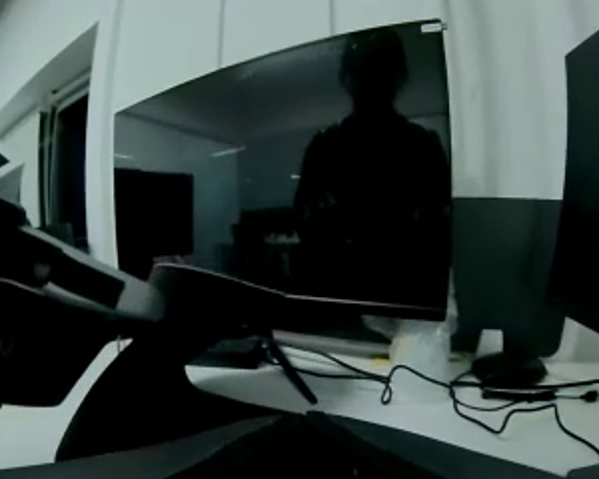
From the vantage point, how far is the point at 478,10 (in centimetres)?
45.6

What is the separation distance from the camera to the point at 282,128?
40.2 centimetres

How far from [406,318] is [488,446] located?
171 millimetres

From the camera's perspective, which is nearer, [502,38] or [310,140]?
[310,140]

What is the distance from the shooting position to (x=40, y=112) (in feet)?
4.649

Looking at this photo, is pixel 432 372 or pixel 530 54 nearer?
pixel 432 372

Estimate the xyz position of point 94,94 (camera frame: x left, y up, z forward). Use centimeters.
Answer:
(71.3, 52.1, 90.6)

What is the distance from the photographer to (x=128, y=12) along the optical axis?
2.832ft

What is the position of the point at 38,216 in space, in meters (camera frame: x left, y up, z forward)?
(1.509, 0.166, 1.447)

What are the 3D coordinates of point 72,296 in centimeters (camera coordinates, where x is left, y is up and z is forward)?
(12.3, -2.8, 14.0)

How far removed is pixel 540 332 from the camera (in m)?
0.365

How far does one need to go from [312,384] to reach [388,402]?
10.5 cm

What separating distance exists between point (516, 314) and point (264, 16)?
823 millimetres

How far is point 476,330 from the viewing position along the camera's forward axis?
0.407 metres

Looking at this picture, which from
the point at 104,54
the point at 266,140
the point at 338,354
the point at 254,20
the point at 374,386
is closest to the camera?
the point at 374,386

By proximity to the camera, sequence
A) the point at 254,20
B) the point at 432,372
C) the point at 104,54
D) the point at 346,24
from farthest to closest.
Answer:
the point at 104,54 → the point at 254,20 → the point at 346,24 → the point at 432,372

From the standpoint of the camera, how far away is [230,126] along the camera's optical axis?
43.9cm

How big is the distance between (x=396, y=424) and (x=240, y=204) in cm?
35.5

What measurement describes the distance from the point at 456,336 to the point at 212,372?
0.382 metres

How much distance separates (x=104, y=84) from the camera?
0.885 m

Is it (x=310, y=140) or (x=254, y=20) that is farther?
(x=254, y=20)

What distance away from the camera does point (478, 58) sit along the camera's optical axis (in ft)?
1.480

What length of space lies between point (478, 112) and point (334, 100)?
276 mm
